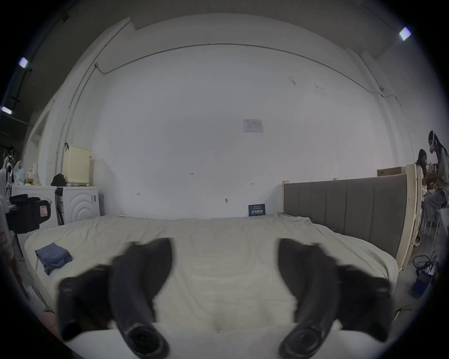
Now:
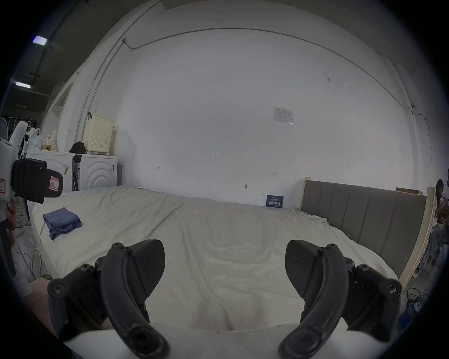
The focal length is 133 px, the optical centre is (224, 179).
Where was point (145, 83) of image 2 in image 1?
[117, 109]
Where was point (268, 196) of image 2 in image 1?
[249, 206]
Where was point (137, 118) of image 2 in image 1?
[112, 146]
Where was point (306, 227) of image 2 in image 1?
[290, 229]
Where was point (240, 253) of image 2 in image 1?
[226, 267]
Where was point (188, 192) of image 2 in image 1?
[170, 214]
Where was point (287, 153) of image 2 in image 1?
[262, 161]
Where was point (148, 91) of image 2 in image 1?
[121, 117]
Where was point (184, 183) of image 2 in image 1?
[165, 206]
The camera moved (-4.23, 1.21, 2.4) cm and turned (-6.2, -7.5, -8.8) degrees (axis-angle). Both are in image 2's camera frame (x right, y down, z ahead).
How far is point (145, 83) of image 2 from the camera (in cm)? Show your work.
Same point in image 1: (117, 109)
Lens distortion: too large to triangulate
Depth ≈ 136.6 cm
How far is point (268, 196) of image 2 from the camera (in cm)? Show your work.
Same point in image 1: (249, 206)
Lens distortion: small
Corrected for the turn = (249, 206) rotated by (6.2, 7.5, 8.8) degrees = (263, 197)
Parallax in x = 263 − 268 = -5 px, too small to triangulate
Depth ≈ 128.0 cm
